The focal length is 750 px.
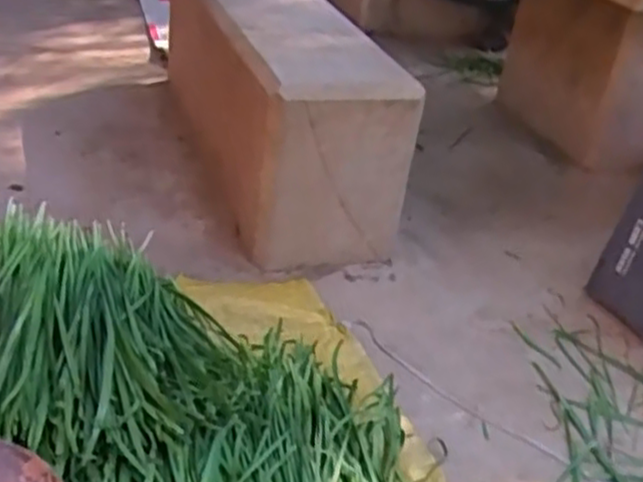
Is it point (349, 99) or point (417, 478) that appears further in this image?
point (349, 99)

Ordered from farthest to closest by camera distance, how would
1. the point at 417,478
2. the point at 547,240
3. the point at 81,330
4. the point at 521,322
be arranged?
the point at 547,240 > the point at 521,322 > the point at 417,478 > the point at 81,330

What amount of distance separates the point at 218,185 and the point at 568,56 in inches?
30.21

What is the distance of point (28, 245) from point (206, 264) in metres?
0.388

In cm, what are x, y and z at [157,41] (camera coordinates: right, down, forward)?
(-38.5, -46.8, 173.2)

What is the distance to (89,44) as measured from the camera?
71.07 inches

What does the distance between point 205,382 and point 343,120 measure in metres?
0.434

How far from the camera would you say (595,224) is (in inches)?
52.90

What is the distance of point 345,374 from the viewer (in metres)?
1.008

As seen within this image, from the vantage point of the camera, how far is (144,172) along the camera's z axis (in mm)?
1279

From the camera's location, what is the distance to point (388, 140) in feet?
3.543

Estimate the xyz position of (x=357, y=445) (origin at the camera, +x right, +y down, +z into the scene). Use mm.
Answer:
(41, 236, 871)

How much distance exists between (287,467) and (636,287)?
0.672 m

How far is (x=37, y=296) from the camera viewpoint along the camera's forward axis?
79.0cm

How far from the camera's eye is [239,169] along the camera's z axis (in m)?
1.188

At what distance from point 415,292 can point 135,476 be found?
1.974 feet

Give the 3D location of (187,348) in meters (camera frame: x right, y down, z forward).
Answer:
(-0.153, 0.122, 0.854)

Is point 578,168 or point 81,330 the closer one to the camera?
point 81,330

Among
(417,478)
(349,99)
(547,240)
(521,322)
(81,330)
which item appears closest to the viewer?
(81,330)

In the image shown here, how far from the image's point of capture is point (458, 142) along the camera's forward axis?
5.221 feet

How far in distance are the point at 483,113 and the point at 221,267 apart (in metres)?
0.757

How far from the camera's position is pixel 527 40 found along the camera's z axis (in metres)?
1.578

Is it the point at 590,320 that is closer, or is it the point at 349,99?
the point at 349,99
